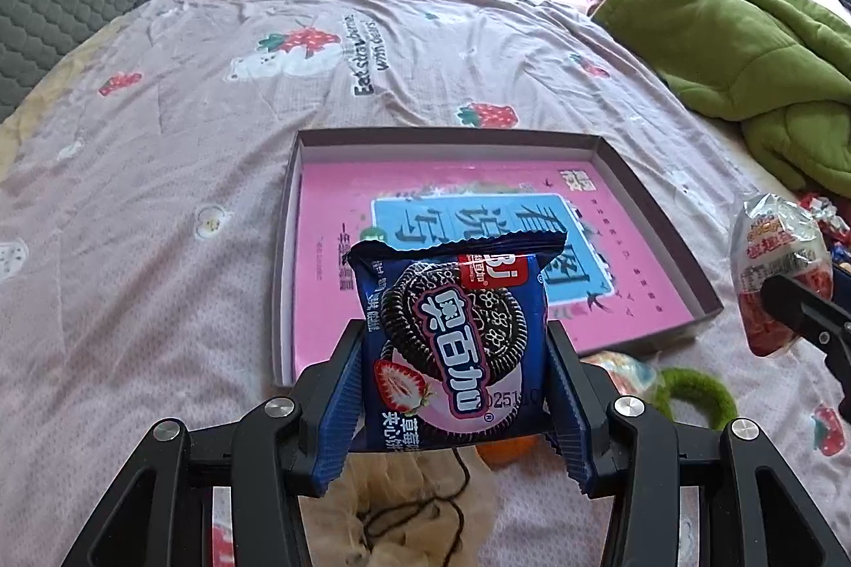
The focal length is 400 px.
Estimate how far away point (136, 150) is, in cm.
29.5
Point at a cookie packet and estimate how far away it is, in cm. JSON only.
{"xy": [777, 238], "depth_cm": 13.7}
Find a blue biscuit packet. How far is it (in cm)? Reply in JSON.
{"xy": [456, 315], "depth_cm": 10.6}
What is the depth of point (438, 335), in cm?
10.4
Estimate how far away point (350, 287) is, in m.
0.25
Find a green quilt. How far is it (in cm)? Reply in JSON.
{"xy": [705, 18], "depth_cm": 57.6}
